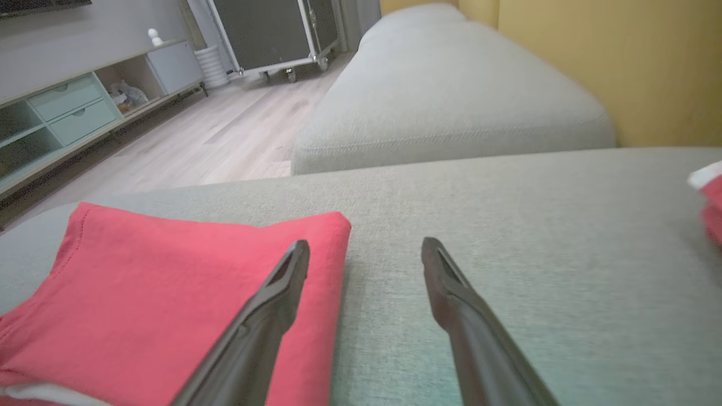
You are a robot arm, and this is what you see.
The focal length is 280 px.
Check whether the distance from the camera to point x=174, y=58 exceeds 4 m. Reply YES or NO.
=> NO
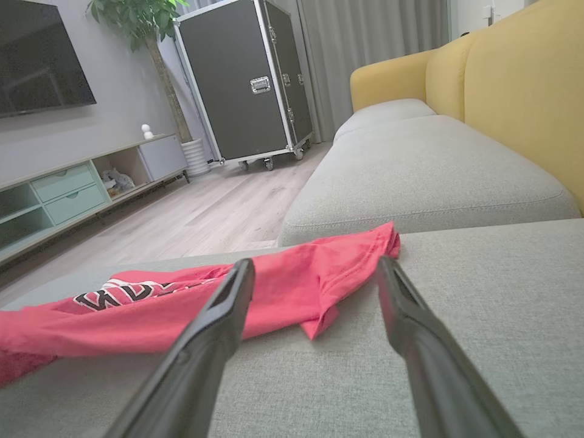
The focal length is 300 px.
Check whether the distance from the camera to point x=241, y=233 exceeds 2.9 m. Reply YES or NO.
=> NO
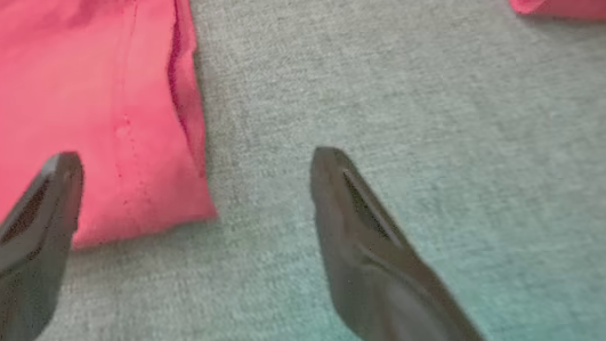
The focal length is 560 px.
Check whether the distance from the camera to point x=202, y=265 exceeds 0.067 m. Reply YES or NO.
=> YES
